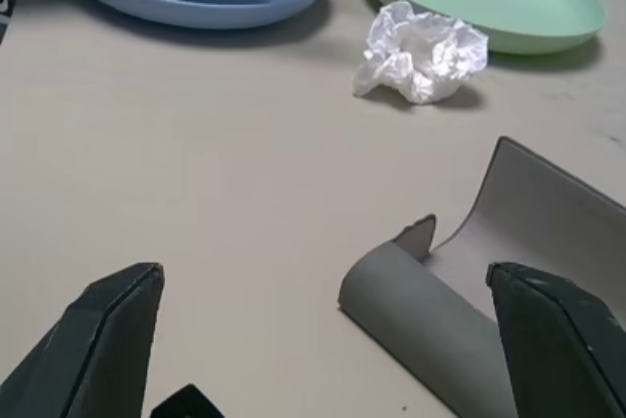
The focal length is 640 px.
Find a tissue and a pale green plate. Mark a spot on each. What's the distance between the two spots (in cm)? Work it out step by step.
Tissue: at (420, 55), depth ≈ 37.8 cm
Pale green plate: at (527, 4), depth ≈ 51.8 cm
Offset across the image ≈ 14.9 cm
Depth offset = 51.8 - 37.8 = 14.0 cm
Total distance = √(offset across the image² + depth offset²) = √(14.9² + 14.0²) = 20.4 cm
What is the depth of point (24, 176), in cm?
27.4
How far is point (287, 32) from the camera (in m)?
0.42
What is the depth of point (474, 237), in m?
0.28
